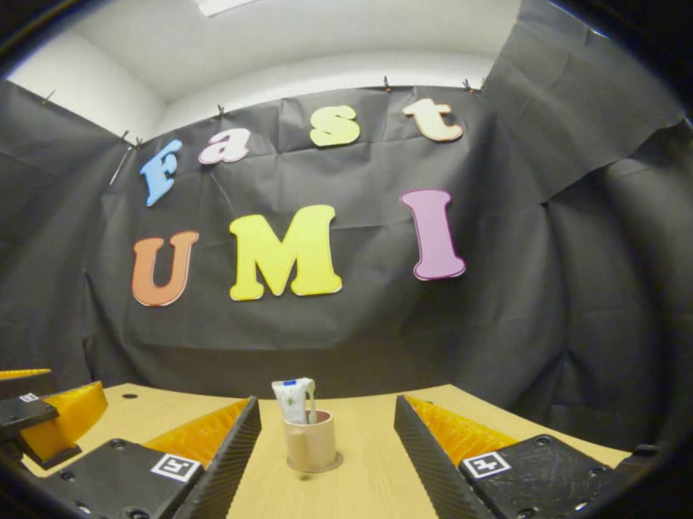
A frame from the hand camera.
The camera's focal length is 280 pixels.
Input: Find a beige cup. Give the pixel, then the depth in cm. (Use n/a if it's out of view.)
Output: (310,445), 29.6 centimeters
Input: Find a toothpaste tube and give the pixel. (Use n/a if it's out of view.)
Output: (294,399)
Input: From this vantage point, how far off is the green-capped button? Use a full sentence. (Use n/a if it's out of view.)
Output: n/a
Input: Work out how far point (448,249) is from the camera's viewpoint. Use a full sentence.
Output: From the viewpoint of this photo, point (448,249) is 76.6 centimeters away.
